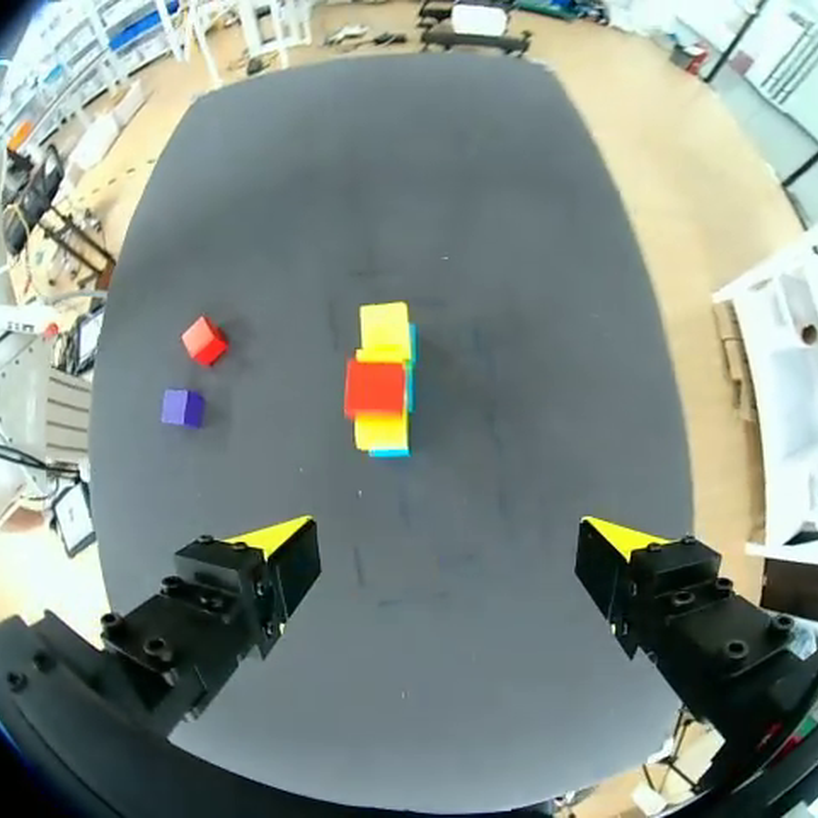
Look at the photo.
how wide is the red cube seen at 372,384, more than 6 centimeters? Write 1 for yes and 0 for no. 0
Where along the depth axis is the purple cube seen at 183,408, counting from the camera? ~25.0 centimeters
